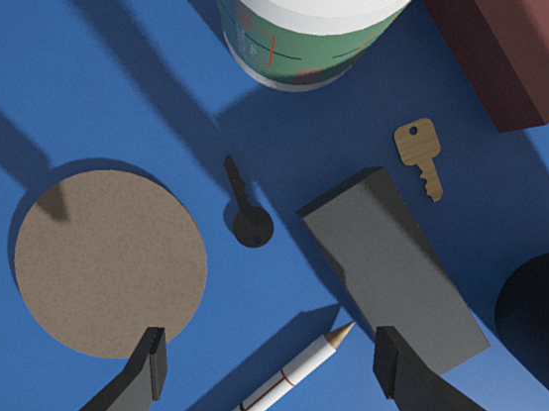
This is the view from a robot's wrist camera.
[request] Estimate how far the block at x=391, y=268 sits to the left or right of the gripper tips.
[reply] right 5.1 cm
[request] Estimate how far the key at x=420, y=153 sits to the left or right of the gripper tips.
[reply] right 7.1 cm
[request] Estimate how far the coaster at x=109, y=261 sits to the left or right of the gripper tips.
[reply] left 7.5 cm
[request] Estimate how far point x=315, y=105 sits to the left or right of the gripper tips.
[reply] right 2.3 cm
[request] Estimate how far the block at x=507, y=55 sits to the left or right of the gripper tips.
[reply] right 9.0 cm
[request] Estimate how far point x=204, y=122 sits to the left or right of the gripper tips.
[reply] left 2.9 cm
